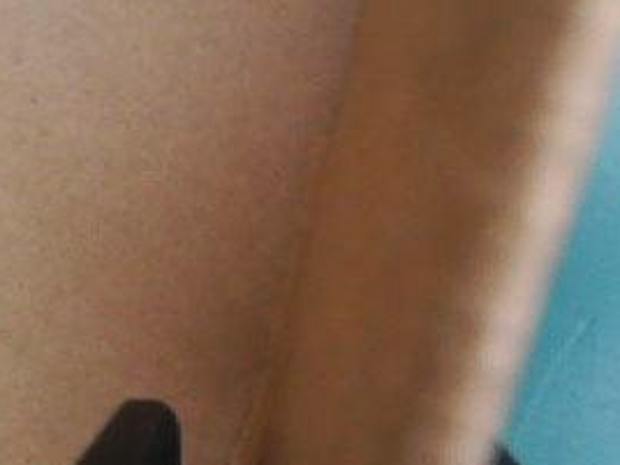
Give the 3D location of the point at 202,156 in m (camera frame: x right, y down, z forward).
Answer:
(-0.015, -0.010, 0.154)

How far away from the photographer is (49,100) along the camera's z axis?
0.504 feet

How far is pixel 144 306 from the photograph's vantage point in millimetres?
160

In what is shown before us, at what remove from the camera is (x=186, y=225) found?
6.16 inches

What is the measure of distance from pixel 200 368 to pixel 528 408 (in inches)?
1.83

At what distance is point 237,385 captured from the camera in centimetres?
16.2

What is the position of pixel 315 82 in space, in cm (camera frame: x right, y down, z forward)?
(0.1, -2.0, 15.0)

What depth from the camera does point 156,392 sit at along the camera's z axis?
0.534 ft

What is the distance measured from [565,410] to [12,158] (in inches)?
3.33

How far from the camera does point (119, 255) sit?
158 mm

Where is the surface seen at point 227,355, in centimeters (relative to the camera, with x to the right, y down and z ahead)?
(-1.2, 1.7, 16.1)

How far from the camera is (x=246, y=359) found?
0.529 feet

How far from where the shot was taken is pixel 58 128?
15.4 cm

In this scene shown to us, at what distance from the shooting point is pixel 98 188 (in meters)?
0.156
